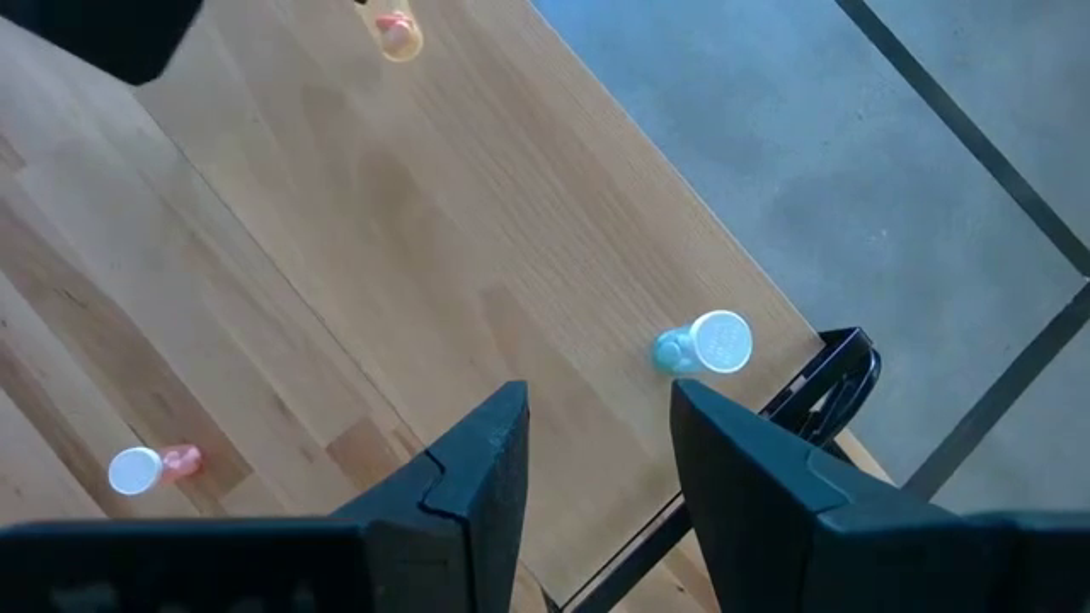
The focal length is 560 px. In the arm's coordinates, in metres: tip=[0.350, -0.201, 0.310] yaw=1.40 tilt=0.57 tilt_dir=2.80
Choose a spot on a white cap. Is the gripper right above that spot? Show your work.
White cap: pixel (138, 462)
Going straight down, the gripper lands at: (541, 413)
Gap right in the picture ≈ -0.230 m
Gap up in the picture ≈ -0.028 m
Picture right, in the arm's axes = (cos(yaw), sin(yaw)) = (cos(1.40), sin(1.40)) = (0.170, 0.985)
Picture up, in the arm's axes = (-sin(yaw), cos(yaw)) = (-0.985, 0.170)
Move = gap right · picture right + gap up · picture up = -0.230 · (0.170, 0.985) + (-0.028) · (-0.985, 0.170) = (-0.012, -0.231) m
Goal = tip + move = (0.350, -0.201) + (-0.012, -0.231) = (0.338, -0.432) m
Distance to move = √((-0.012)² + (-0.231)²) = 0.231 m
Lined up (within 0.02 m)? 0.231 ≥ 0.02, so no
